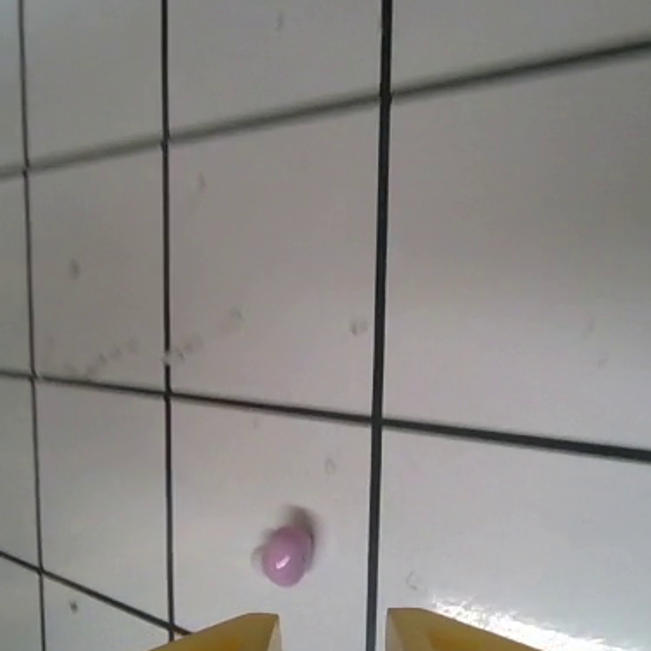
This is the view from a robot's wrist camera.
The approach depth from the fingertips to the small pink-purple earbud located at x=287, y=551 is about 12 centimeters.
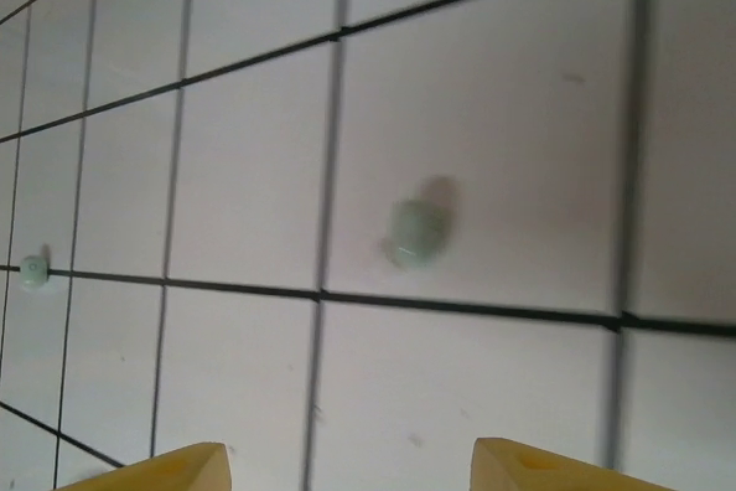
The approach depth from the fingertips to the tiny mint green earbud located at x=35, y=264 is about 22 centimeters.
